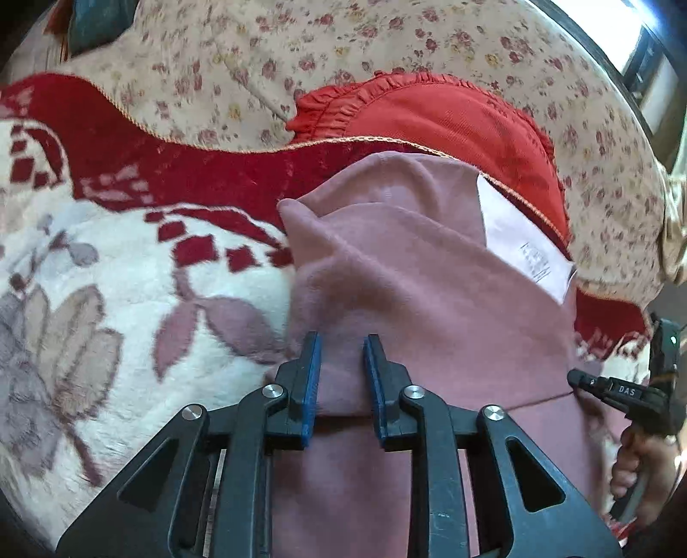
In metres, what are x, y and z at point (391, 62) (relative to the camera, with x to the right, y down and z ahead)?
(0.072, -0.312, 0.277)

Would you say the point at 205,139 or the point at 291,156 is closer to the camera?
the point at 291,156

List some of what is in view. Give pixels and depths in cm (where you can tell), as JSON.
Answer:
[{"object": "dusty-pink garment", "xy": [429, 292], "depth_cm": 15.4}, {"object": "window", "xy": [600, 27]}, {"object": "red frilled cushion", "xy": [451, 120], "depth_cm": 21.7}]

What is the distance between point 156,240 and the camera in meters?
0.15

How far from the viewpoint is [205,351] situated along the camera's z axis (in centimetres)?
11.9

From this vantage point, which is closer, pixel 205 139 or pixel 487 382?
pixel 487 382

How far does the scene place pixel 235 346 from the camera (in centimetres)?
12.8

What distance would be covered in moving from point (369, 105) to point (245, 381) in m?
0.27

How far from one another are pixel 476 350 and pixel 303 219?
0.471 feet

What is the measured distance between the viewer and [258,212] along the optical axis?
20.2cm

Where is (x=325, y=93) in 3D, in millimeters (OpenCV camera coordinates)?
(-18, -223, 257)

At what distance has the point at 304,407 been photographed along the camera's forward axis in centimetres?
7.2

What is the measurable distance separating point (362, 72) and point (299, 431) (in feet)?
1.31

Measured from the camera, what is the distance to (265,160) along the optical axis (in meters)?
0.23

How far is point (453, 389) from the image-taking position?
0.14 meters

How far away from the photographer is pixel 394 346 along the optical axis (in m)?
0.14

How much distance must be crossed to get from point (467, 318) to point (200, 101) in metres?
0.44

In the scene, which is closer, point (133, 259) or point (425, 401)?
point (425, 401)
